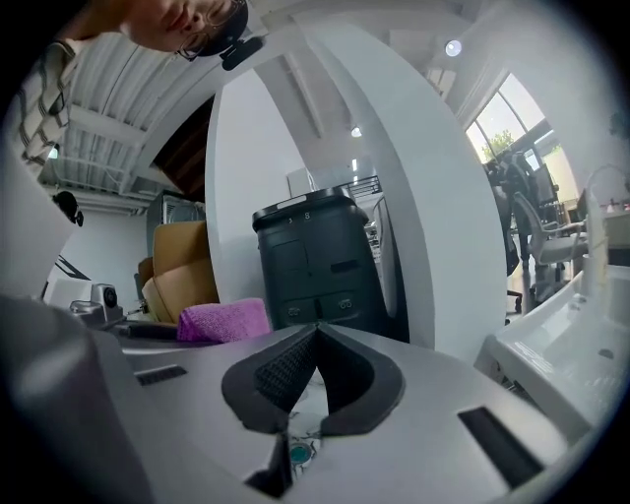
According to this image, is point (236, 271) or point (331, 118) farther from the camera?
point (331, 118)

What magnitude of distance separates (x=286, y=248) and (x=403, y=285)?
626 millimetres

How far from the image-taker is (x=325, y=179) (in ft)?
18.298

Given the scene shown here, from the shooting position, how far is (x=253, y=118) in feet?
3.760

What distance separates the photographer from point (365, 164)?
198.18 inches

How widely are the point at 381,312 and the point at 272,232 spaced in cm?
61.4

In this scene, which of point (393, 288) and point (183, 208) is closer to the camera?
point (393, 288)

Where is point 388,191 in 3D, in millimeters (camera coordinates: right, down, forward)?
(220, -181, 402)

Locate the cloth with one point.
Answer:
(223,320)

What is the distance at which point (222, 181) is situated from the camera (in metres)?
0.736

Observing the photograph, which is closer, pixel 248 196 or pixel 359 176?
pixel 248 196

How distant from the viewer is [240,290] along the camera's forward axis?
0.724m

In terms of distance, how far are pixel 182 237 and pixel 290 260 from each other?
0.559 metres

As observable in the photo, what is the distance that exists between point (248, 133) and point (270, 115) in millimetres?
971

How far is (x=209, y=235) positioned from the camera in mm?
688

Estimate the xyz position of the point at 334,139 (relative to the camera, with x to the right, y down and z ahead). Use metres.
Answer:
(0.686, -4.000, 4.539)

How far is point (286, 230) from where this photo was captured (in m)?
0.642

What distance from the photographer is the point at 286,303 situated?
0.646 m
